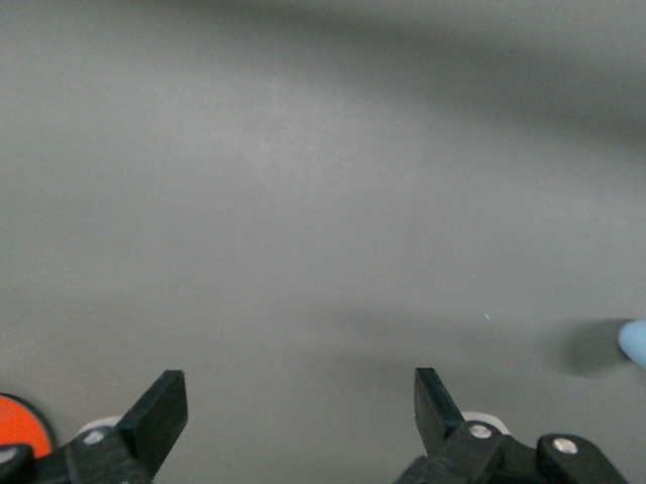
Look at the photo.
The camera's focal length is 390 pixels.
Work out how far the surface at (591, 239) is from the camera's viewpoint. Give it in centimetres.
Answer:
53.7 cm
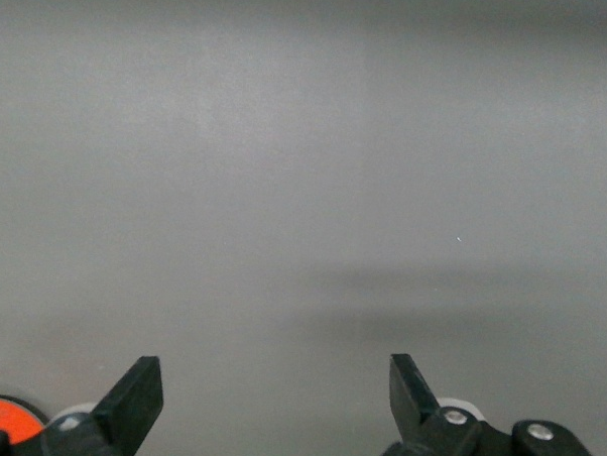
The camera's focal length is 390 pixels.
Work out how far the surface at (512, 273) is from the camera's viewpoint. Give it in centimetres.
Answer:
55.4 cm
